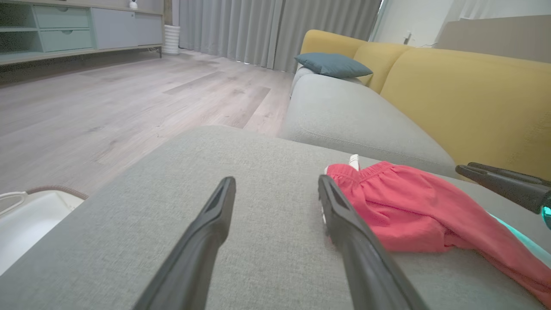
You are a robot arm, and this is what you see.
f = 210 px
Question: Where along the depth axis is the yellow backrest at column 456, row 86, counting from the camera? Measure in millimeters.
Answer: Roughly 792 mm.

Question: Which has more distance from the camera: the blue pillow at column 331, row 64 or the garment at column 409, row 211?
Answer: My answer is the blue pillow.

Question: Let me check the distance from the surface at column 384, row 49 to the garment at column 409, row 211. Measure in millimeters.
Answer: It comes to 1852 mm.

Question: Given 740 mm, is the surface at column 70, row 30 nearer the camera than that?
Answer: no

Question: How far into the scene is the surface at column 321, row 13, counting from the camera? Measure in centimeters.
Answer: 308.3 cm or so.

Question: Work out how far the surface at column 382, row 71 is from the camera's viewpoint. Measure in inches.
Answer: 60.6 in.

